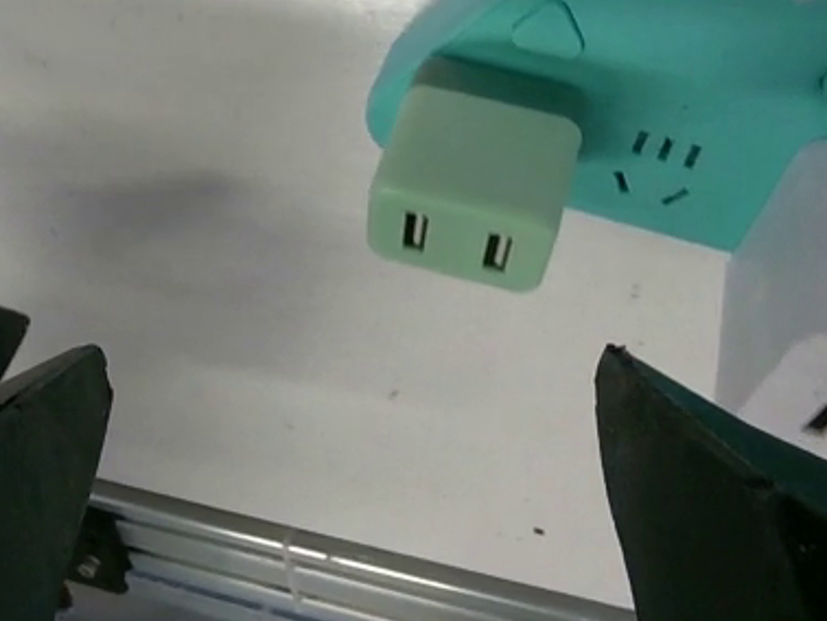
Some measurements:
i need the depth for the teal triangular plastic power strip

Approximately 7 inches.

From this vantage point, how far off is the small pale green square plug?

Approximately 7 inches.

